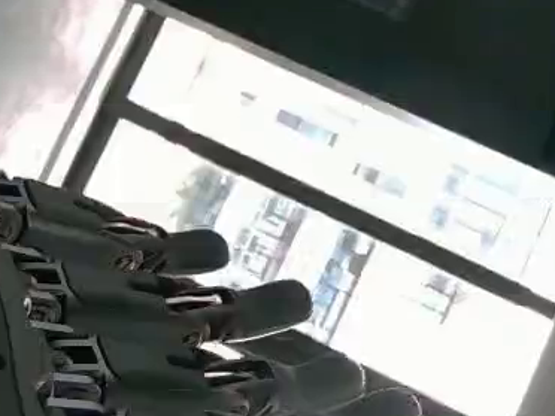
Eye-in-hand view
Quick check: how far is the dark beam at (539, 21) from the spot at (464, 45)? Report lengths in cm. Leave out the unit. 4.7
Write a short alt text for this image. A robotic hand's dark fingers in front of a bright, tilted window.
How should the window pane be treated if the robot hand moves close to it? Move slowly and avoid knocking the hard fingers against the glass, as it could crack or scratch.
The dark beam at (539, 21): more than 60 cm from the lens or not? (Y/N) N
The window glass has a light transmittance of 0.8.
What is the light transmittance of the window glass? The window glass has a light transmittance of 0.8.
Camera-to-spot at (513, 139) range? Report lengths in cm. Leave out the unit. 38.6
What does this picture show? Dark mechanical robot fingers reach in from the left in front of a bright, overexposed window with a dark frame, seen at a tilt.
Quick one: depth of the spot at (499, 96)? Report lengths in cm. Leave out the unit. 38.5
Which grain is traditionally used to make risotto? Short-grain rice, such as arborio
